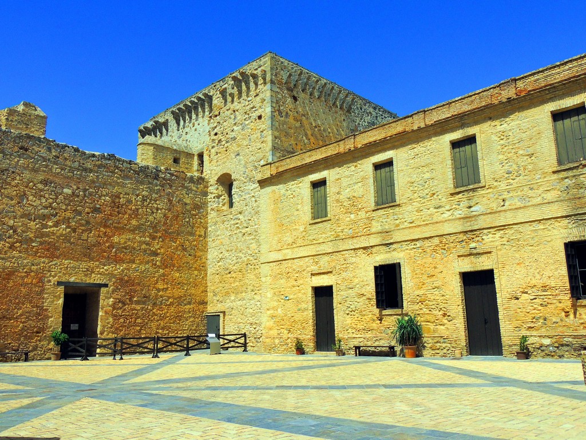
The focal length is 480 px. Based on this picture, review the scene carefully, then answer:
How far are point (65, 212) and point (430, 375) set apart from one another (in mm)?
14057

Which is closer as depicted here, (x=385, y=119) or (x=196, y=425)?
(x=196, y=425)

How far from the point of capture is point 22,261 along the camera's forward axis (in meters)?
16.2

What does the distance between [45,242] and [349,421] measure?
14.9m

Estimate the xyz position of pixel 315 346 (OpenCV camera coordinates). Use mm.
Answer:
(755, 4215, 16109)

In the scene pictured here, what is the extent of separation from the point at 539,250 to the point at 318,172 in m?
7.76

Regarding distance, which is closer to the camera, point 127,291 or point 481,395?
point 481,395

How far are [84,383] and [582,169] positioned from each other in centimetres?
1168

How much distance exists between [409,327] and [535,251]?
3.83 meters

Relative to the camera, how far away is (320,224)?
16.5m

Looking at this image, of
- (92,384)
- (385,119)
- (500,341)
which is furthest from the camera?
(385,119)

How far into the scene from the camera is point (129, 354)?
18.1m

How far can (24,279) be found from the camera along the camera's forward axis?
1614 cm

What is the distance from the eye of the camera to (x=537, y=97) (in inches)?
474

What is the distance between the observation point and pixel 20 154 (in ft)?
54.7

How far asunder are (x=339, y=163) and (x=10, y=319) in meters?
12.0

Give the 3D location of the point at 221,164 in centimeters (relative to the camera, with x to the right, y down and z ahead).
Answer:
(-318, -249, 2152)

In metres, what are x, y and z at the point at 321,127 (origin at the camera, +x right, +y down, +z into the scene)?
(1.30, -4.26, 22.22)

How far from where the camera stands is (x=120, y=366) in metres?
13.2

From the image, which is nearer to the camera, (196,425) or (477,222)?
(196,425)

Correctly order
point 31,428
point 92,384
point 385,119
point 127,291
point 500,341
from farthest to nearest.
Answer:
point 385,119 > point 127,291 > point 500,341 > point 92,384 > point 31,428

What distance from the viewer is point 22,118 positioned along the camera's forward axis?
20.0 m

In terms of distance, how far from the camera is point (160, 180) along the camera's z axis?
2041 cm
